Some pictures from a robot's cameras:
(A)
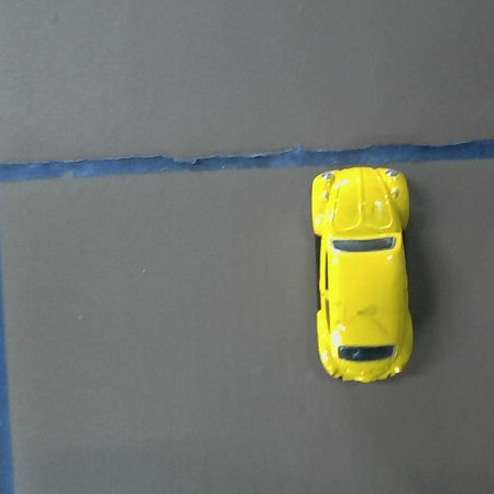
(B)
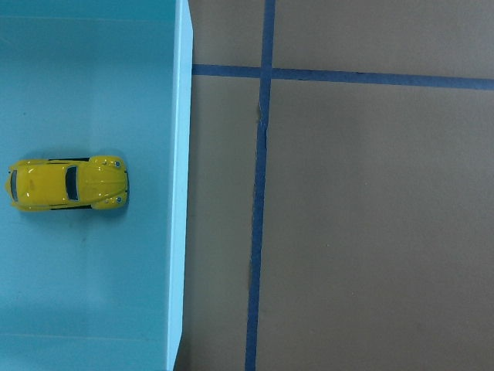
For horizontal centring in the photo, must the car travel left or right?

right

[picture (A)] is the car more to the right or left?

right

